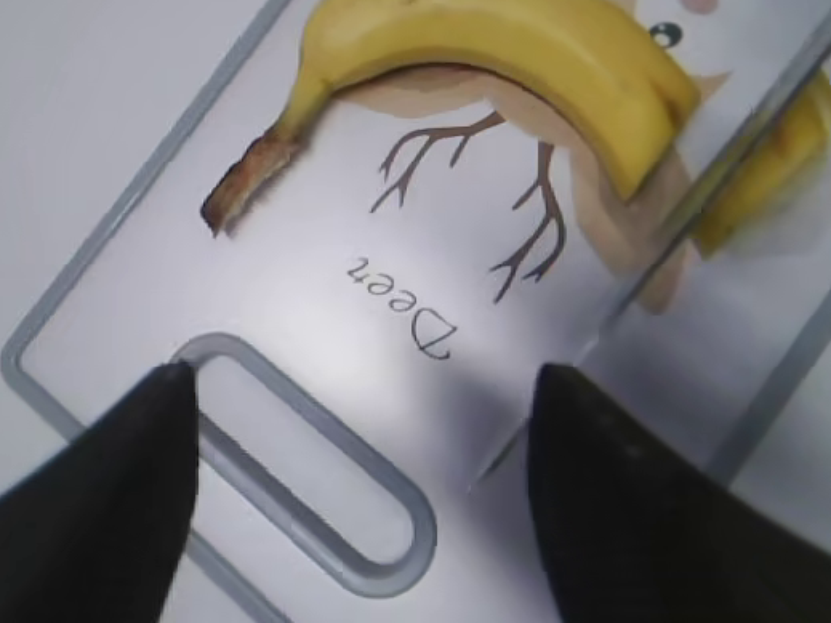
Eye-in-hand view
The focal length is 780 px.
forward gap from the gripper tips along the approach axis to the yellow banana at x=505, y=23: 152 mm
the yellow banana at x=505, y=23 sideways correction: 47 mm to the right
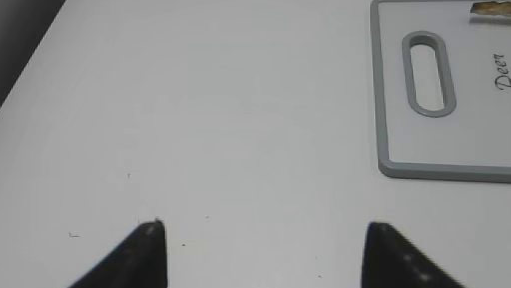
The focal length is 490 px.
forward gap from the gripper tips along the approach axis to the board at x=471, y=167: 250 mm
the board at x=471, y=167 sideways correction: 166 mm to the right
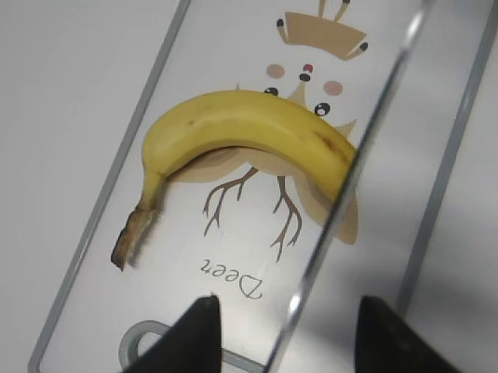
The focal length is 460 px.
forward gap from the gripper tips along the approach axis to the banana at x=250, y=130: 187 mm
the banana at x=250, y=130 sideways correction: 22 mm to the left
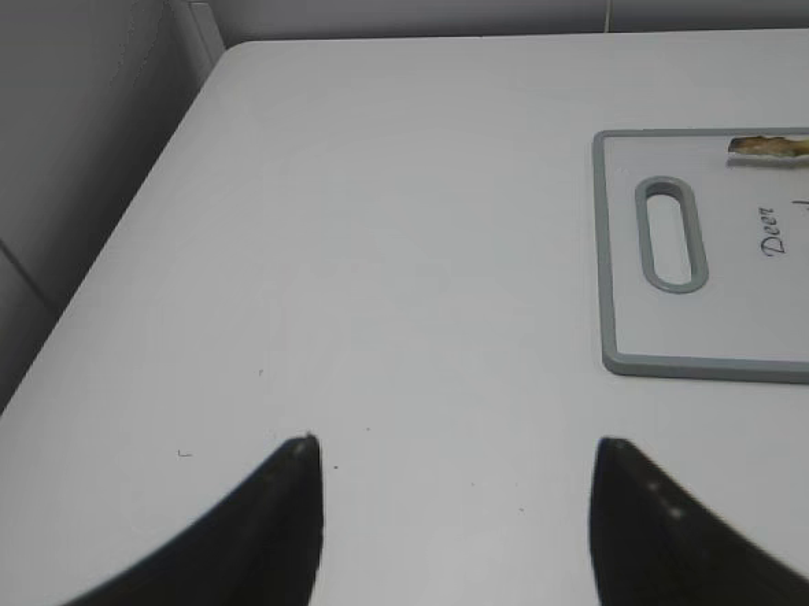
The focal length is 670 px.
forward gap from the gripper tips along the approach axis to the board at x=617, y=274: 321 mm
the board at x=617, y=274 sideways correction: 111 mm to the right
